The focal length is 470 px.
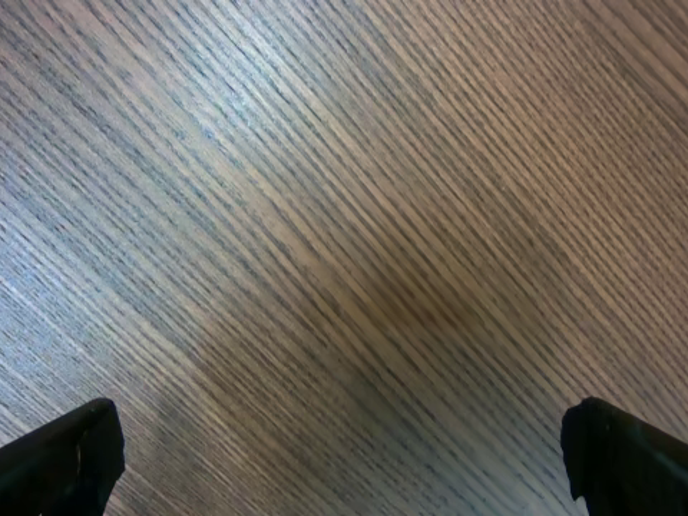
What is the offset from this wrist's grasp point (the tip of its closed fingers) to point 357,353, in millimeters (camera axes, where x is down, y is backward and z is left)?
(-9, -28, -3)

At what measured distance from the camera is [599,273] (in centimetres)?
12.3

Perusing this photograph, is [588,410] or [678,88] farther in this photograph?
[678,88]

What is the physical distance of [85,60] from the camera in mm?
115

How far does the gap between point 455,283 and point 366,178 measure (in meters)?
0.04

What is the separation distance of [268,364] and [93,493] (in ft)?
0.16

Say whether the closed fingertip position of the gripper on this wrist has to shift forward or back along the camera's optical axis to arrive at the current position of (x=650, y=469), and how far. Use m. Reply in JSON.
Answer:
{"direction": "back", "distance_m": 0.024}

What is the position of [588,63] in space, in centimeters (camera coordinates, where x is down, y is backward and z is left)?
(-5.0, -11.9, -6.3)

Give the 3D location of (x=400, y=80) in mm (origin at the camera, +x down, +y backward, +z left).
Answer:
(-45, -118, -14)

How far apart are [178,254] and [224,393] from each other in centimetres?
3.8

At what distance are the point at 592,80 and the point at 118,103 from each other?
121mm

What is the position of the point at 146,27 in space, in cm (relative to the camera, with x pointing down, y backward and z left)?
(-5.7, -11.5, 4.8)

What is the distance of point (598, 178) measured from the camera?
0.397ft

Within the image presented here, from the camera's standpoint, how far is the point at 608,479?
8.2 cm

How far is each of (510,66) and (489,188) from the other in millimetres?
32

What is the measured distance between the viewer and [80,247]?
118mm

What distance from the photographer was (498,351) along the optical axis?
124 millimetres

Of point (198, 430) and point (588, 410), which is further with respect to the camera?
point (198, 430)

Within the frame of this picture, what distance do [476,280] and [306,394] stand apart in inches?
2.14

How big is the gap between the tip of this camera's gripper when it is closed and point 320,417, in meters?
0.03

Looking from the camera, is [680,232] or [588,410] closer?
[588,410]

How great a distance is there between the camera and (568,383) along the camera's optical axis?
0.414 feet

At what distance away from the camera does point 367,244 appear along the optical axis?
0.12 meters

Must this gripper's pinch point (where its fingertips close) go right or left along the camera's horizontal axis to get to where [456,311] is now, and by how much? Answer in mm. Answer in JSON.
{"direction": "right", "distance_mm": 29}

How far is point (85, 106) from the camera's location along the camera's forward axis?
11.6 cm
